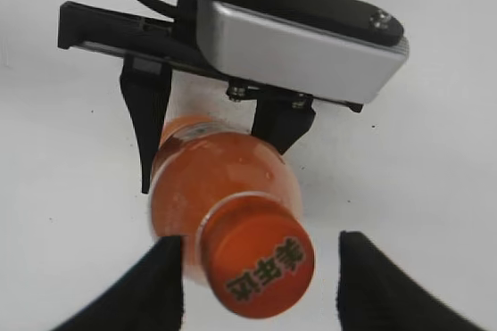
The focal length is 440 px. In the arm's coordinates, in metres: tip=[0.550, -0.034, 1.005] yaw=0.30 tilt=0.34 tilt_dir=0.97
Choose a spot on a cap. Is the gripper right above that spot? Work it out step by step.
Cap: pixel (257, 265)
Spot straight below the gripper: (263, 269)
Error right in the picture ≈ -0.004 m
Error up in the picture ≈ 0.005 m
Picture right, in the arm's axes = (cos(yaw), sin(yaw)) = (cos(0.30), sin(0.30)) = (0.955, 0.296)
Picture up, in the arm's axes = (-sin(yaw), cos(yaw)) = (-0.296, 0.955)
Move = error right × picture right + error up × picture up = -0.004 × (0.955, 0.296) + 0.005 × (-0.296, 0.955) = (-0.005, 0.004) m
New position = tip + move = (0.550, -0.034) + (-0.005, 0.004) = (0.545, -0.030) m
Distance to move = √((-0.005)² + 0.004²) = 0.006 m
Lined up (within 0.02 m)? 0.006 < 0.02, so yes
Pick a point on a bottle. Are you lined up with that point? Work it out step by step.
Bottle: pixel (222, 180)
Spot straight below the gripper: (263, 269)
Error right in the picture ≈ -0.006 m
Error up in the picture ≈ 0.021 m
Picture right, in the arm's axes = (cos(yaw), sin(yaw)) = (cos(0.30), sin(0.30)) = (0.955, 0.296)
Picture up, in the arm's axes = (-sin(yaw), cos(yaw)) = (-0.296, 0.955)
Move = error right × picture right + error up × picture up = -0.006 × (0.955, 0.296) + 0.021 × (-0.296, 0.955) = (-0.012, 0.018) m
New position = tip + move = (0.550, -0.034) + (-0.012, 0.018) = (0.538, -0.016) m
Distance to move = √((-0.012)² + 0.018²) = 0.022 m
Lined up (within 0.02 m)? 0.022 ≥ 0.02, so no
